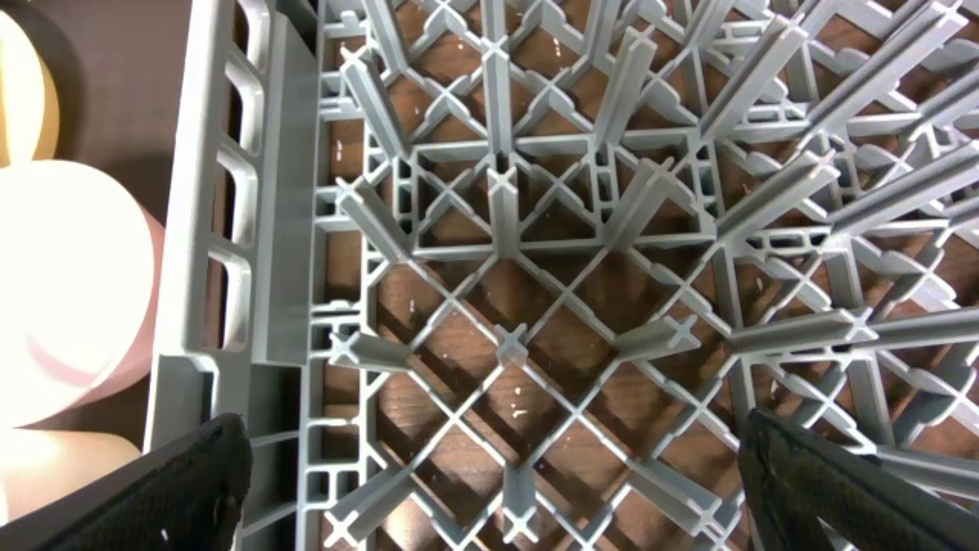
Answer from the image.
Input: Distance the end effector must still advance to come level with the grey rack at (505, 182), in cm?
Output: 9.1 centimeters.
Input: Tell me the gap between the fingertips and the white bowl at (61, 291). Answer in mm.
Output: 278 millimeters.
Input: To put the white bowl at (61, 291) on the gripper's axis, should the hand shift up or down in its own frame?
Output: Down.
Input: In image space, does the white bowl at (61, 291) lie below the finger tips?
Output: No.
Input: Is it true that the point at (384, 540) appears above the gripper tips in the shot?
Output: No.
